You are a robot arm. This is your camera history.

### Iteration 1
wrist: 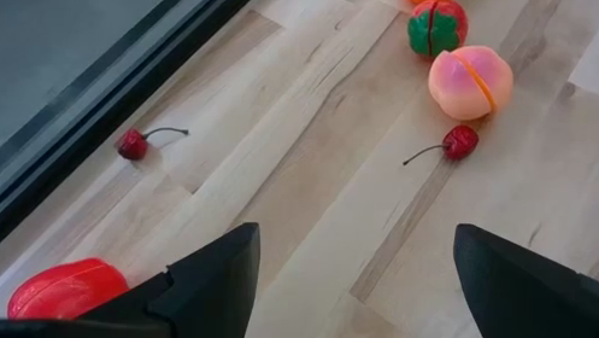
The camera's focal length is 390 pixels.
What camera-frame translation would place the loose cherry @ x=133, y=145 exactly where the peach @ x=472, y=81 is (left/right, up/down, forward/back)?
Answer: right by 244 mm, up by 39 mm and back by 43 mm
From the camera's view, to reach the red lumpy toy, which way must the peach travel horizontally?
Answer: left
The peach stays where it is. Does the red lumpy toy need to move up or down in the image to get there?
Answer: up

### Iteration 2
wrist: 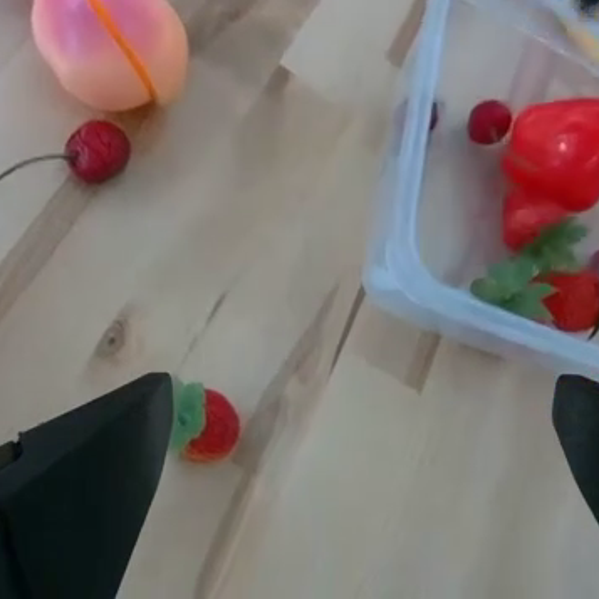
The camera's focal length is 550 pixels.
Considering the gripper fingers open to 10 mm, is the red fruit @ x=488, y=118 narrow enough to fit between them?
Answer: nope
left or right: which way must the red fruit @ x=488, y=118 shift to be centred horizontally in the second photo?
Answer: left
